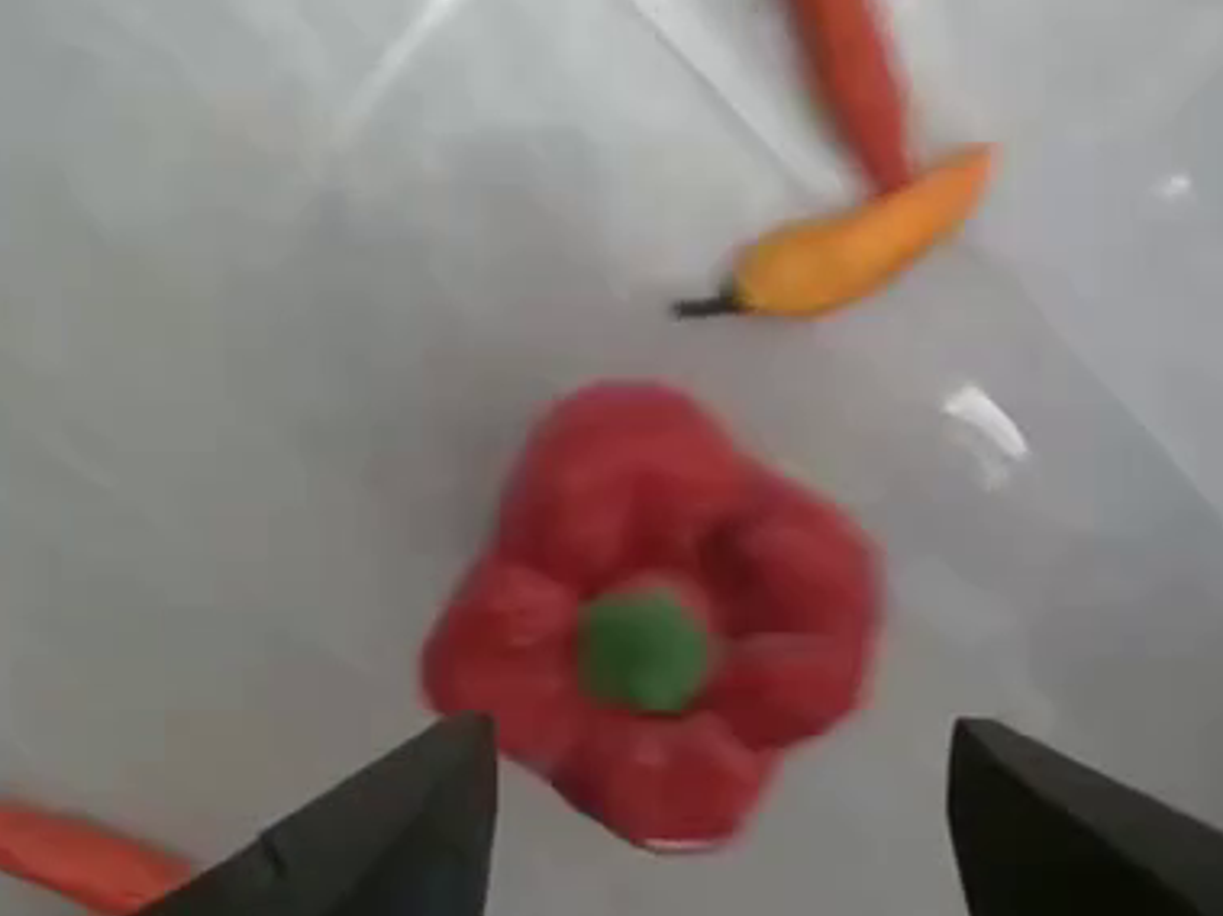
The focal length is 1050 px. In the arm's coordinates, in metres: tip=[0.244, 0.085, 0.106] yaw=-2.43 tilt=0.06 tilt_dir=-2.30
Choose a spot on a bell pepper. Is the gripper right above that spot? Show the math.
Bell pepper: pixel (653, 617)
Where the gripper would land: (687, 592)
Error right in the picture ≈ -0.005 m
Error up in the picture ≈ -0.004 m
Picture right, in the arm's axes = (cos(yaw), sin(yaw)) = (cos(-2.43), sin(-2.43)) = (-0.757, -0.653)
Picture up, in the arm's axes = (-sin(yaw), cos(yaw)) = (0.653, -0.757)
Move = error right × picture right + error up × picture up = -0.005 × (-0.757, -0.653) + (-0.004) × (0.653, -0.757) = (0.001, 0.006) m
New position = tip + move = (0.244, 0.085) + (0.001, 0.006) = (0.245, 0.091) m
Length of the move = √(0.001² + 0.006²) = 0.006 m
Lined up (within 0.02 m)? 0.006 < 0.02, so yes
